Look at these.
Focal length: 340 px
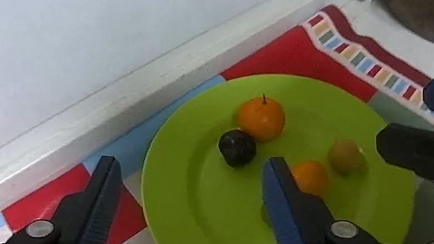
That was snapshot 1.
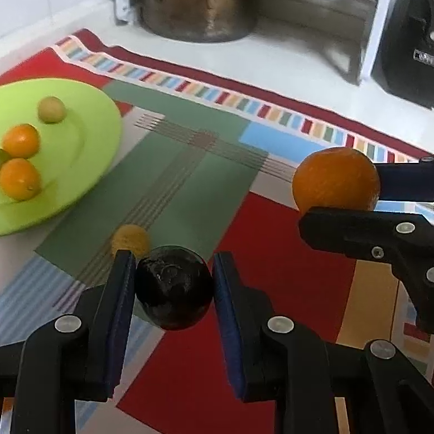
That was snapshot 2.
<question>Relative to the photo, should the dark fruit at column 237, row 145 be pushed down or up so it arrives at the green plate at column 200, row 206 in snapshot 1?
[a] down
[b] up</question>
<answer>[a]</answer>
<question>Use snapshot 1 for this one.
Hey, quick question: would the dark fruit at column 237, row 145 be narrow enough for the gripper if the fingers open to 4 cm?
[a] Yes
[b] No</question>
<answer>[a]</answer>
